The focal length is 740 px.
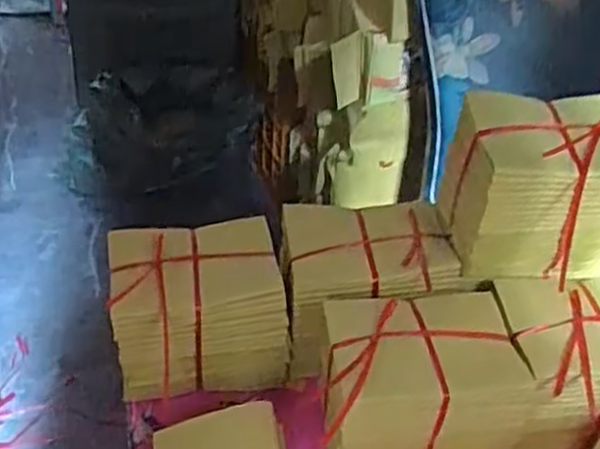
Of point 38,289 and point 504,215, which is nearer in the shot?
point 504,215

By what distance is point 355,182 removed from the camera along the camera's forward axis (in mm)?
1621

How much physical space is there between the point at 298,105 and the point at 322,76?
0.406 ft

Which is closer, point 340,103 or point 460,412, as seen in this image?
point 460,412

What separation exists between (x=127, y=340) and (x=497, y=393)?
32.8 cm

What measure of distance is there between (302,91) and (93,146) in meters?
0.67

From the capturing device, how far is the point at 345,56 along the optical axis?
4.689 ft

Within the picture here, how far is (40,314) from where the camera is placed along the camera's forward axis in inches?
70.74

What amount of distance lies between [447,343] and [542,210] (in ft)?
0.47

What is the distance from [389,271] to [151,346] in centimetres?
23.6

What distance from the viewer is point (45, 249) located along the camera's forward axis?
1.96 m

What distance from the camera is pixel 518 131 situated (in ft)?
2.11

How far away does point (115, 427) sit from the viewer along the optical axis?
1560mm

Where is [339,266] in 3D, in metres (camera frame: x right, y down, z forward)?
(0.038, 0.041, 0.721)

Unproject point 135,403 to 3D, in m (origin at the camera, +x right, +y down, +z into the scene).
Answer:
(-0.167, 0.181, 0.736)

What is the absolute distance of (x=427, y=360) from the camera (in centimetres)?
62.5

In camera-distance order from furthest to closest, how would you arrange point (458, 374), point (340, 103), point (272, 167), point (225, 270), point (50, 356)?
point (272, 167) > point (50, 356) > point (340, 103) > point (225, 270) > point (458, 374)

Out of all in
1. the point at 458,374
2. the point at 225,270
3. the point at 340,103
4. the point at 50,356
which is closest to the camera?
the point at 458,374

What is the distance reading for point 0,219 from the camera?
6.972 ft

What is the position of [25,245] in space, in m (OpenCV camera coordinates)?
(-0.763, 0.059, 2.016)

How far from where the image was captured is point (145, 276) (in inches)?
26.90

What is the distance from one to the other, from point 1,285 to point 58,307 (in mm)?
191

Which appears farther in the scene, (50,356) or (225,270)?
(50,356)
